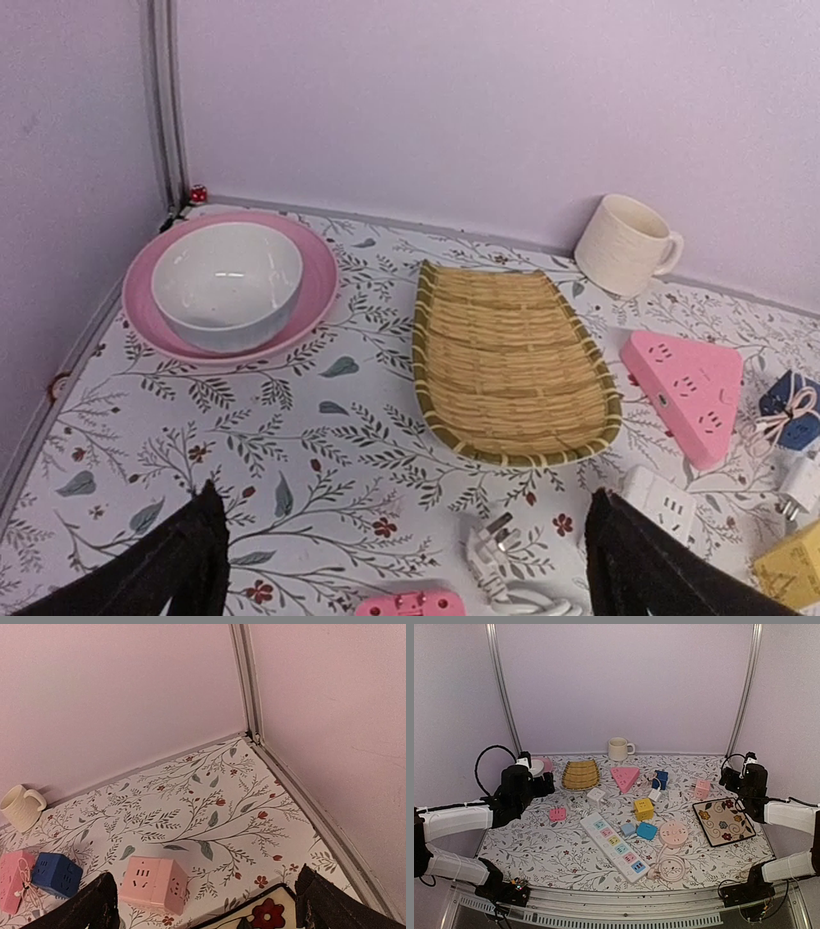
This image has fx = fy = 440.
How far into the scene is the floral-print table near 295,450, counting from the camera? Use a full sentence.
The camera sees the floral-print table near 295,450 at a depth of 288 millimeters.

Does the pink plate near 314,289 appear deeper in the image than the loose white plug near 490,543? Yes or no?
yes

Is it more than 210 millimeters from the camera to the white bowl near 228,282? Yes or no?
yes

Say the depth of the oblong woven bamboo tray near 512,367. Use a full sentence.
Looking through the camera, the oblong woven bamboo tray near 512,367 is about 365 millimeters away.

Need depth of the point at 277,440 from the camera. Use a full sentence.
Relative to the camera, the point at 277,440 sits at a depth of 292 millimeters.

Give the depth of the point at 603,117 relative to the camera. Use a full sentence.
From where the picture was taken, the point at 603,117 is about 421 millimeters away.

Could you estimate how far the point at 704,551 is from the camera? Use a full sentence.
The distance between the lens and the point at 704,551 is 256 millimeters.

